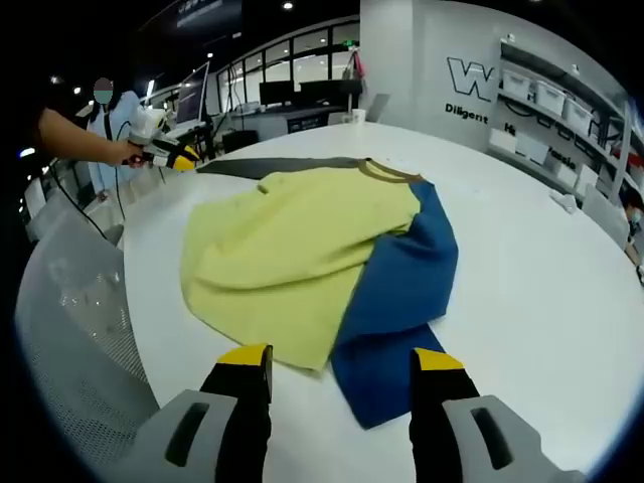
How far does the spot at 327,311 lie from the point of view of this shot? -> 7.0 in
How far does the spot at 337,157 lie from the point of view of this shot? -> 18.7 in
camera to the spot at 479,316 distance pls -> 6.6 in
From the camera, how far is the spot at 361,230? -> 9.6 in
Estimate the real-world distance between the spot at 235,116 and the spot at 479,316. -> 126.4 in
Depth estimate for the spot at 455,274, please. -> 8.3 in
